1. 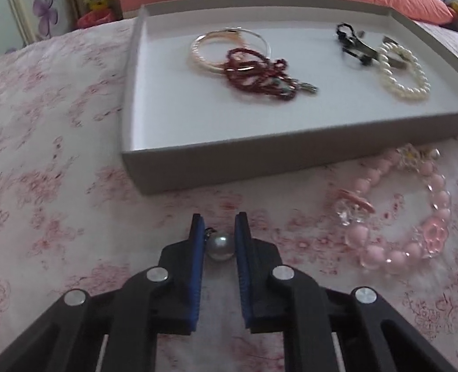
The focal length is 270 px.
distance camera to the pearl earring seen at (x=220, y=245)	4.7 in
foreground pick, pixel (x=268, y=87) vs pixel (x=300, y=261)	pixel (x=300, y=261)
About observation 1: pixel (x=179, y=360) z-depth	3.8 in
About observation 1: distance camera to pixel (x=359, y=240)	4.7 in
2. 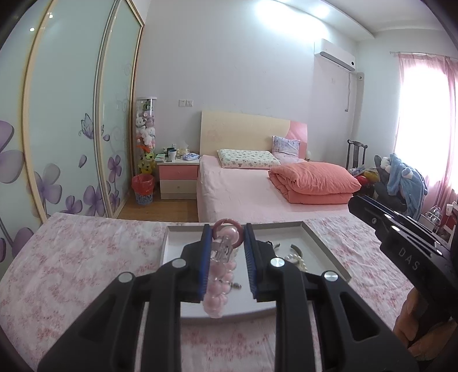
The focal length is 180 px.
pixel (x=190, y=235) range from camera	14.3 in
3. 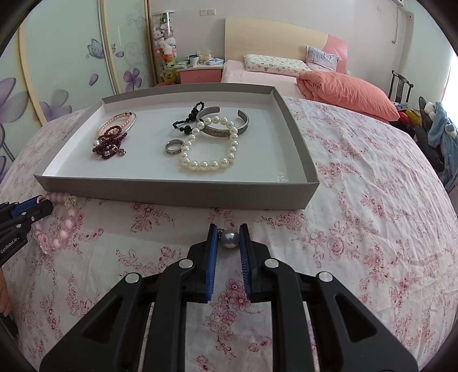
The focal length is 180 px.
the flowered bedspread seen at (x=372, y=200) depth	5.8 in
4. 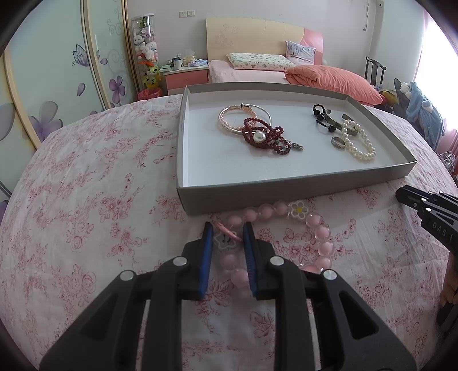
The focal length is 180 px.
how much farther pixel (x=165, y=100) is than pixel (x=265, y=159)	4.1 in
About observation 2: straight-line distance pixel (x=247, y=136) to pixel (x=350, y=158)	65.3 in
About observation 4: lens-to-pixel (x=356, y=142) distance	8.3 in
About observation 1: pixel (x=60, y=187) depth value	5.6 in
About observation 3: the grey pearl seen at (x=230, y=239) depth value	4.7 in
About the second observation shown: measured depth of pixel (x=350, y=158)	89.0 in
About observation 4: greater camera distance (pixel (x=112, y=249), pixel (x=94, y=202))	pixel (x=94, y=202)
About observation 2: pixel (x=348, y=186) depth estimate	48.1 in
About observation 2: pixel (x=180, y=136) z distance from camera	82.5 in
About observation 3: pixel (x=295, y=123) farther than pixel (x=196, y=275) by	3.8 in
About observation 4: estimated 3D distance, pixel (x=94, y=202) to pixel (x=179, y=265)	5.3 in
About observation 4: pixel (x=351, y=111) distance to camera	10.7 in
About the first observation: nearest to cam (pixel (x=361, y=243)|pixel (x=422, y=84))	pixel (x=361, y=243)
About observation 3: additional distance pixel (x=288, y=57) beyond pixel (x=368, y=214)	54.9 in
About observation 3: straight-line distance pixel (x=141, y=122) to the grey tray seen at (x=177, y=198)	6.8 in
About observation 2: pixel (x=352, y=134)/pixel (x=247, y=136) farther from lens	pixel (x=352, y=134)
